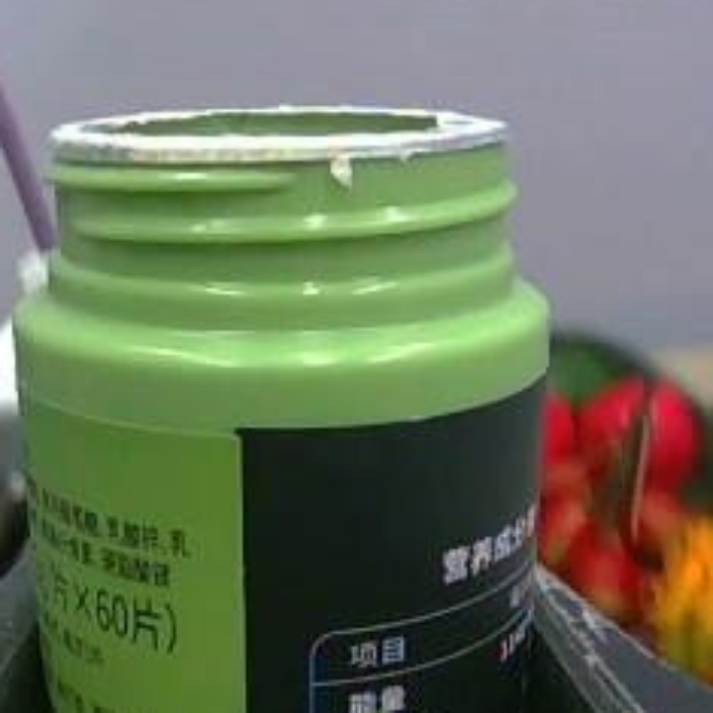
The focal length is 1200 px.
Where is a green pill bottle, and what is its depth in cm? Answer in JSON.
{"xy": [283, 341], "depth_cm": 9.0}
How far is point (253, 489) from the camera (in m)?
0.091
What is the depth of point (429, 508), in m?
0.096
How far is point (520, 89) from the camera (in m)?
0.827
